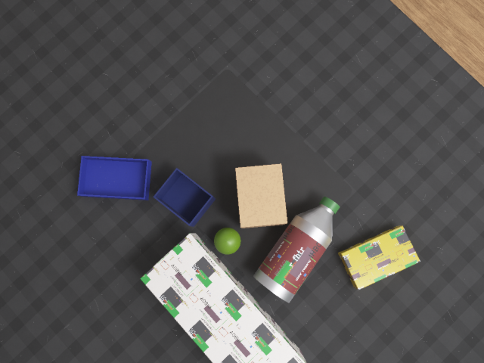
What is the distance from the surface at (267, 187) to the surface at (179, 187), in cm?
16.5cm
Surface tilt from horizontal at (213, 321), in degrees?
0°
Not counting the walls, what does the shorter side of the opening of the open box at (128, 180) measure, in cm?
6.1cm
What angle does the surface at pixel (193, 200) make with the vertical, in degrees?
90°
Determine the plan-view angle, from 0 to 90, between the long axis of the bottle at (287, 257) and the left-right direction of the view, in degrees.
54°
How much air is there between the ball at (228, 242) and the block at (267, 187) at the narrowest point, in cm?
0.9cm
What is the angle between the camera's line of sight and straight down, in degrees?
8°
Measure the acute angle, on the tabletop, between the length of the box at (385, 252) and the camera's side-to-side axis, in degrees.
24°
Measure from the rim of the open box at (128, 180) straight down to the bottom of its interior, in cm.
2.0cm
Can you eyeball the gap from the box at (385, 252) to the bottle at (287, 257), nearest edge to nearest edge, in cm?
2.5cm
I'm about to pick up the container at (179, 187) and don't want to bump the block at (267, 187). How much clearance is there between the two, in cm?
3.9cm
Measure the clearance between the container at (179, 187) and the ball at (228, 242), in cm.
3.8cm
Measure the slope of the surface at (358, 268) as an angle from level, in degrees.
0°
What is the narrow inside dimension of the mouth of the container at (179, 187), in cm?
5.4cm
